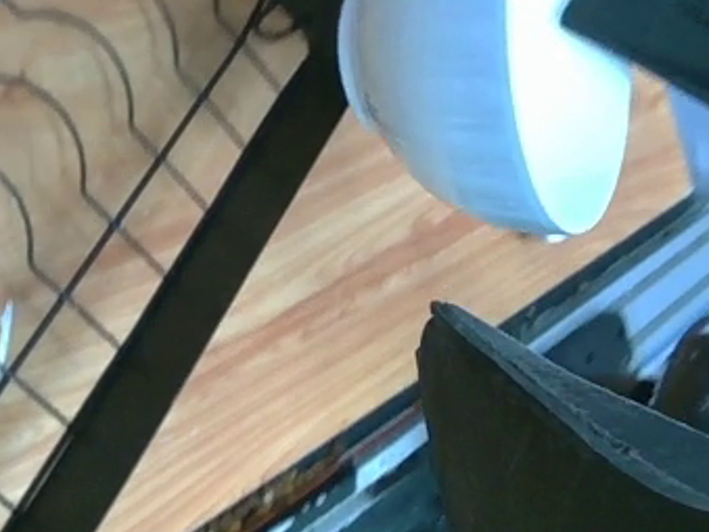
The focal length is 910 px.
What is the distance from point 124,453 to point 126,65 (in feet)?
0.518

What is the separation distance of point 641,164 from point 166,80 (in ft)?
1.341

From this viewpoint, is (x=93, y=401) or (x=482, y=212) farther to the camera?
(x=93, y=401)

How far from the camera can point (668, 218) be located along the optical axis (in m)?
0.723

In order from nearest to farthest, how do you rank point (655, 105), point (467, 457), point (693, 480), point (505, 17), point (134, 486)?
point (693, 480), point (467, 457), point (505, 17), point (134, 486), point (655, 105)

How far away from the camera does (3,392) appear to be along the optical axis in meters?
0.323

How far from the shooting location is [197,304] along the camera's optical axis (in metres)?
0.358

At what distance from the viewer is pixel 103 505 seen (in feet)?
0.966

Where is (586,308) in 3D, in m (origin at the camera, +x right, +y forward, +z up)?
(0.145, 0.621, -0.026)

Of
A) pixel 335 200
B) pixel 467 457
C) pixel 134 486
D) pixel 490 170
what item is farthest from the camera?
pixel 335 200

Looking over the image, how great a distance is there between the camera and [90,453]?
32.2 cm

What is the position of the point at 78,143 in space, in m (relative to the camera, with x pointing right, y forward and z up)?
(-0.112, 0.351, 0.049)

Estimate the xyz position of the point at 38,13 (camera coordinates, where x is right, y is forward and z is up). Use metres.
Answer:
(-0.125, 0.340, 0.101)

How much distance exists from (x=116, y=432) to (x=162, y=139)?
0.125m

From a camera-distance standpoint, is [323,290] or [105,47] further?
[323,290]

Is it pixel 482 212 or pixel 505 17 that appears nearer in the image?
pixel 505 17

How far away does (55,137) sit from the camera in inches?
13.60

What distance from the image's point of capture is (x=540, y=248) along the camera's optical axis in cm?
58.7

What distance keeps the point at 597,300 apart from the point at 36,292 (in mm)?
400

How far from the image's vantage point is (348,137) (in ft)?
1.540

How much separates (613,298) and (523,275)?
0.101 meters

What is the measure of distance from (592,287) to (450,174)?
1.265ft

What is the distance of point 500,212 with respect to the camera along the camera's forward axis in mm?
275
